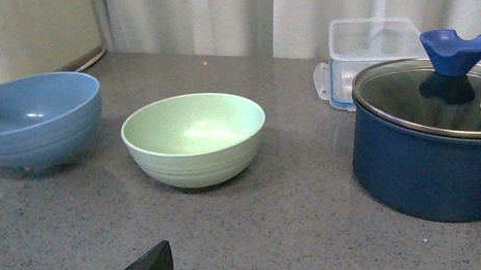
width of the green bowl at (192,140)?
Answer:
Roughly 11.3 centimetres.
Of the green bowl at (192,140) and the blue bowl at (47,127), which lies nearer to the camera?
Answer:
The blue bowl.
